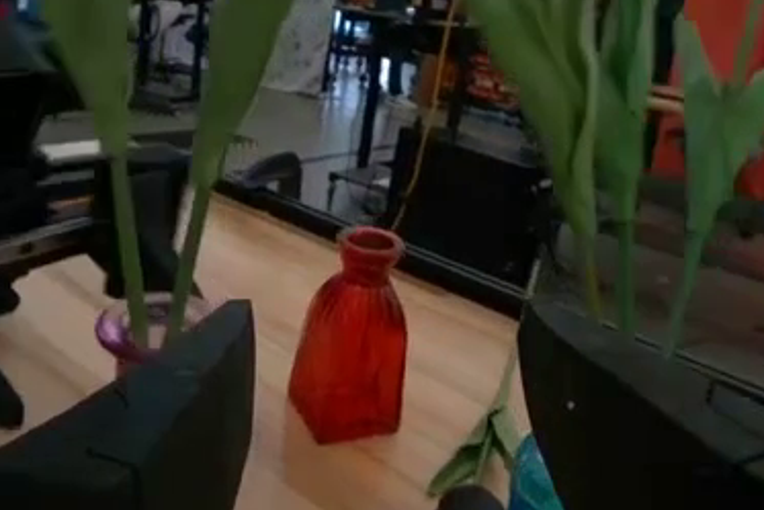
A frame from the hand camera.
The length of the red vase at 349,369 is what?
4.6 inches.
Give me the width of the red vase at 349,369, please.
2.2 inches.
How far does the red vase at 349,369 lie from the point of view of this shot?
14.1 inches.
